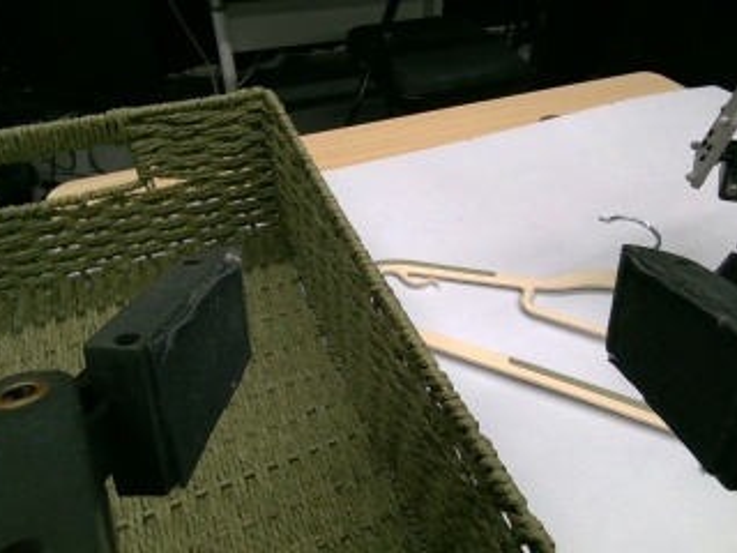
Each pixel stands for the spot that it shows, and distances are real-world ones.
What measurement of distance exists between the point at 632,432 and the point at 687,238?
0.213 meters

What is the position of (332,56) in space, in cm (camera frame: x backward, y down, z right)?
(-210.3, -92.6, -14.8)

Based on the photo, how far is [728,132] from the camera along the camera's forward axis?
255 millimetres

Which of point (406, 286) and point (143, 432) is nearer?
point (143, 432)

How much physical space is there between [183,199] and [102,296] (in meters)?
0.086

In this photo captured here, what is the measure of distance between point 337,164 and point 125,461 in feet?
1.481

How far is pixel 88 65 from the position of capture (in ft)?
5.089

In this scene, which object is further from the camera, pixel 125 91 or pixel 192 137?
pixel 125 91

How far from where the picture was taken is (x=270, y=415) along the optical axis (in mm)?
288

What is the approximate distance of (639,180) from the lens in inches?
18.47

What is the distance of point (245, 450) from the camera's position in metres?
0.273

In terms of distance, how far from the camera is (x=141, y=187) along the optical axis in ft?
1.097

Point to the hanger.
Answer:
(553, 302)

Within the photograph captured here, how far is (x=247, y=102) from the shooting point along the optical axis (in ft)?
1.060

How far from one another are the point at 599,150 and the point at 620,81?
0.803 ft

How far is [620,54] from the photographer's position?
117.7 cm

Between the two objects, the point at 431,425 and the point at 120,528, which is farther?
the point at 120,528

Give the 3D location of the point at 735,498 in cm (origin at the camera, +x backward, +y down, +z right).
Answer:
(-25.8, 12.1, 20.0)
